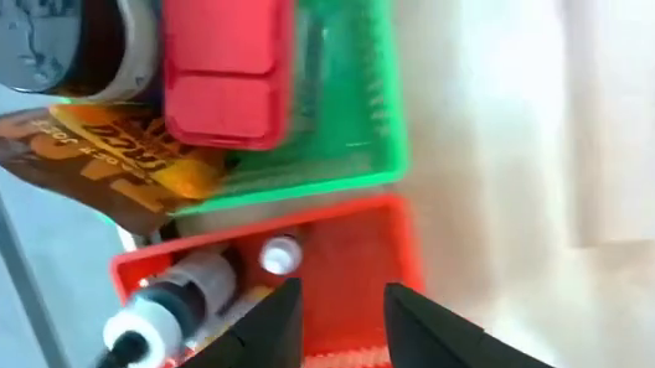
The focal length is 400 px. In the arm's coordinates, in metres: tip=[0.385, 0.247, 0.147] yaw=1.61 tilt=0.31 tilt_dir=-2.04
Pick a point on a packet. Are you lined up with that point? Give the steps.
Packet: pixel (98, 154)
Going straight down, the gripper lands at: (386, 217)
Error right in the image: about -0.098 m
Error up in the image: about 0.038 m
Image right, in the arm's axes = (cos(yaw), sin(yaw)) = (cos(1.61), sin(1.61)) = (-0.039, 0.999)
Image up, in the arm's axes = (-sin(yaw), cos(yaw)) = (-0.999, -0.039)
Move = error right * image right + error up * image up = -0.098 * (-0.039, 0.999) + 0.038 * (-0.999, -0.039) = (-0.034, -0.099) m
Target = tip + move = (0.385, 0.247) + (-0.034, -0.099) = (0.351, 0.148) m
Length of the move = sqrt((-0.034)^2 + (-0.099)^2) = 0.105 m
Lined up (within 0.02 m)? 0.105 >= 0.02, so no
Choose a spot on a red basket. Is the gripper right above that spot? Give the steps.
Red basket: pixel (357, 240)
Going straight down, the gripper lands at: (386, 217)
Error right in the image: about -0.017 m
Error up in the image: about -0.014 m
Image right, in the arm's axes = (cos(yaw), sin(yaw)) = (cos(1.61), sin(1.61)) = (-0.039, 0.999)
Image up, in the arm's axes = (-sin(yaw), cos(yaw)) = (-0.999, -0.039)
Move = error right * image right + error up * image up = -0.017 * (-0.039, 0.999) + (-0.014) * (-0.999, -0.039) = (0.015, -0.016) m
Target = tip + move = (0.385, 0.247) + (0.015, -0.016) = (0.400, 0.231) m
Length of the move = sqrt(0.015^2 + (-0.016)^2) = 0.022 m
Lined up (within 0.02 m)? 0.022 >= 0.02, so no
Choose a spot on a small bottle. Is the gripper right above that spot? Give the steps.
Small bottle: pixel (186, 295)
Going straight down, the gripper lands at: (386, 217)
Error right in the image: about -0.087 m
Error up in the image: about -0.030 m
Image right, in the arm's axes = (cos(yaw), sin(yaw)) = (cos(1.61), sin(1.61)) = (-0.039, 0.999)
Image up, in the arm's axes = (-sin(yaw), cos(yaw)) = (-0.999, -0.039)
Move = error right * image right + error up * image up = -0.087 * (-0.039, 0.999) + (-0.030) * (-0.999, -0.039) = (0.033, -0.086) m
Target = tip + move = (0.385, 0.247) + (0.033, -0.086) = (0.418, 0.161) m
Length of the move = sqrt(0.033^2 + (-0.086)^2) = 0.092 m
Lined up (within 0.02 m)? 0.092 >= 0.02, so no
